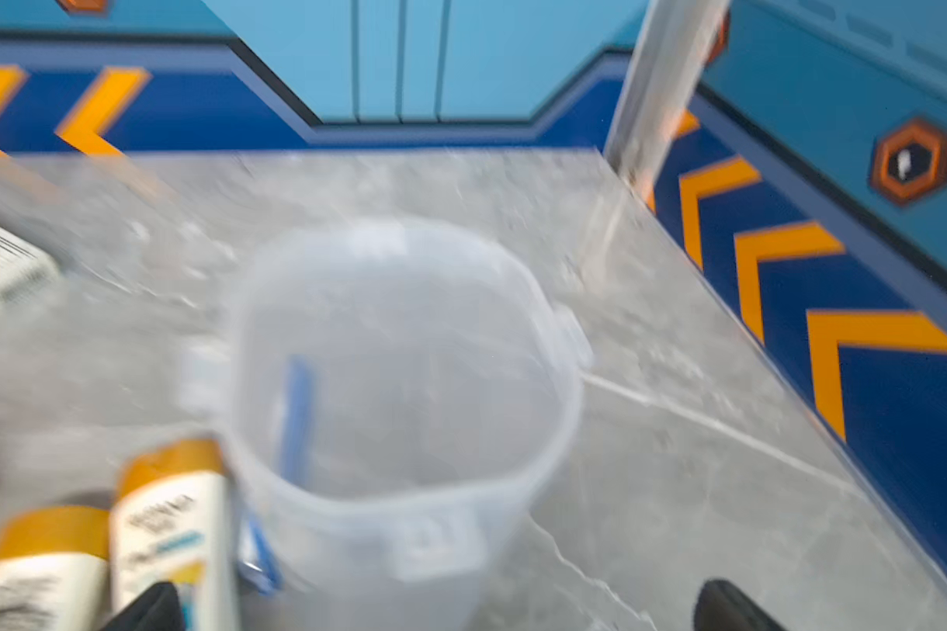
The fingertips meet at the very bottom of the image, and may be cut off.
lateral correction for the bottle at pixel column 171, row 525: left
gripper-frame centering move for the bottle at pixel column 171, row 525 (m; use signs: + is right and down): -0.102, 0.069
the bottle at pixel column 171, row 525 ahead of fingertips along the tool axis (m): 0.080
